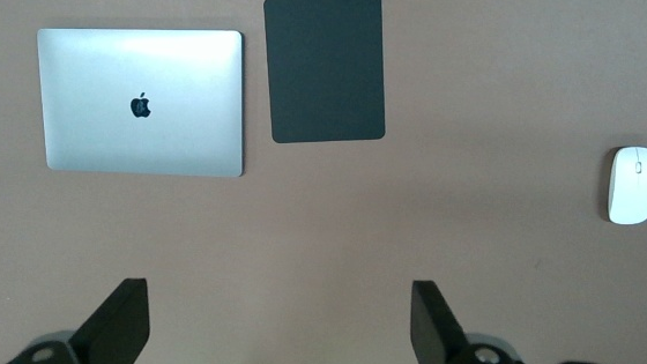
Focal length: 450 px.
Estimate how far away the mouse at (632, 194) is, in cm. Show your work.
Real size ≈ 10.9 cm
Opposite edges: (631, 223), (636, 147)
Size in pixels = √((636 - 631)² + (223 - 147)²) = 76 px
Depth = focal length × real size / size in pixels = 450 × 10.9 / 76 = 64.5 cm
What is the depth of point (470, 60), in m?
0.623
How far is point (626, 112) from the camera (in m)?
0.621
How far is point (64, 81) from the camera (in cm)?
66.0
